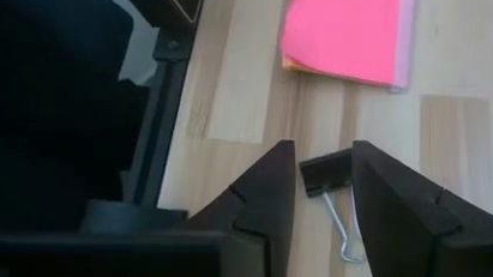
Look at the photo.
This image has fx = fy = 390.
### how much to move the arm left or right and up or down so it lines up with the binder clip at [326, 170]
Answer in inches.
The move is 0.4 in right and 2.2 in down.

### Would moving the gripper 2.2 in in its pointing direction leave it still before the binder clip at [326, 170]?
yes

